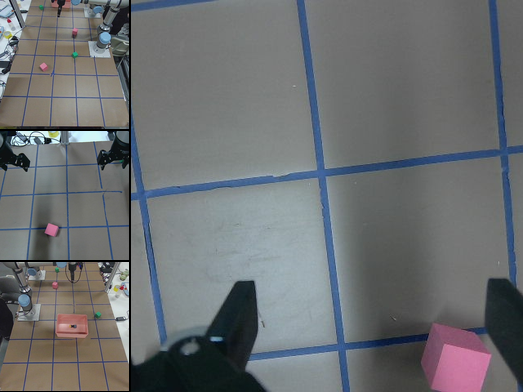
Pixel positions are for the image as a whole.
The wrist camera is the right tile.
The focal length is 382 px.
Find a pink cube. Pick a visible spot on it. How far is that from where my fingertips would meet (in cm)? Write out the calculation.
Where the fingertips would meet: at (370, 287), depth ≈ 15.9 cm
Pink cube: at (455, 358), depth ≈ 45.2 cm
Forward = object depth - fingertip depth = 45.2 - 15.9 = 29.3 cm
Right of the fingertips ≈ 12.2 cm
Down from the fingertips ≈ 15.5 cm
Distance = √(forward² + right² + down²) = √(29.3² + 12.2² + 15.5²) = 35.3 cm
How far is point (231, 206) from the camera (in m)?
0.500
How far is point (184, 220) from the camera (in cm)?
50.1
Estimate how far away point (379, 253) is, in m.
0.505
